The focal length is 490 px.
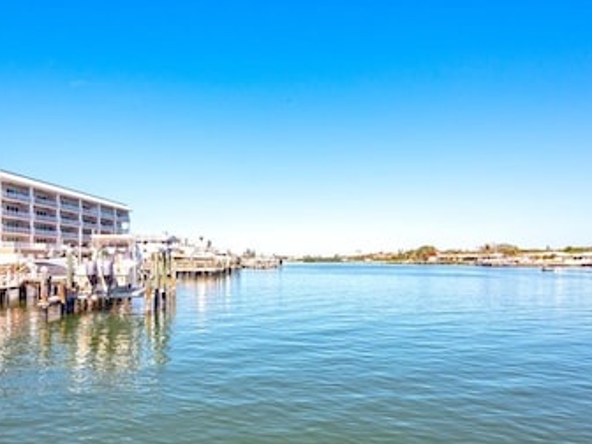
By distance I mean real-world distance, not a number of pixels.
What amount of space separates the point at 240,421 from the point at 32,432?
17.7 feet

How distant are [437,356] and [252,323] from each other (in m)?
14.8

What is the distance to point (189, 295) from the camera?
56.4 m

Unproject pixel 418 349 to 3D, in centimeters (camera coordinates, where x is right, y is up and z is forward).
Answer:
(606, -653, 2487)

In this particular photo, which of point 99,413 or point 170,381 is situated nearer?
point 99,413

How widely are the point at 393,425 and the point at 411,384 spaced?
469 centimetres

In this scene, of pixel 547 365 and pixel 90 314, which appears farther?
pixel 90 314

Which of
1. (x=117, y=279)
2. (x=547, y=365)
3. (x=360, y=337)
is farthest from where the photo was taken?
(x=117, y=279)

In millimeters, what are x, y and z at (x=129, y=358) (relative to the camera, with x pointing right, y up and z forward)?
(-7591, -6260, 21481)

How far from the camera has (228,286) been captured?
240 ft

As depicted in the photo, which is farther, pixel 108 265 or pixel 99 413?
pixel 108 265

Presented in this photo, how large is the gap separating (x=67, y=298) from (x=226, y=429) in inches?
1139

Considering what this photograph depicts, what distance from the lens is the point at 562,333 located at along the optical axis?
1240 inches

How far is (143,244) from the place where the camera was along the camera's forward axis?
2732 inches

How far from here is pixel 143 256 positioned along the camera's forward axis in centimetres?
6692

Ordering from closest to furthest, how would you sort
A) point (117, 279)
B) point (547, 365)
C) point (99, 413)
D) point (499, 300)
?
point (99, 413) → point (547, 365) → point (117, 279) → point (499, 300)

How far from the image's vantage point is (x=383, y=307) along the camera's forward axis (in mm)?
46680

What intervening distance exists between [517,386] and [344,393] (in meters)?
6.35

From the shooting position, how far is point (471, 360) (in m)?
22.3

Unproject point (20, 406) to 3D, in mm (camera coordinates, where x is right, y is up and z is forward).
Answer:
(-8353, -5599, 13963)

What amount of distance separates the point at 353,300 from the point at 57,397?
41.9m

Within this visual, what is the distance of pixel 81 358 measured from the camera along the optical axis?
69.3ft

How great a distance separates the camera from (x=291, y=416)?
13.8 metres
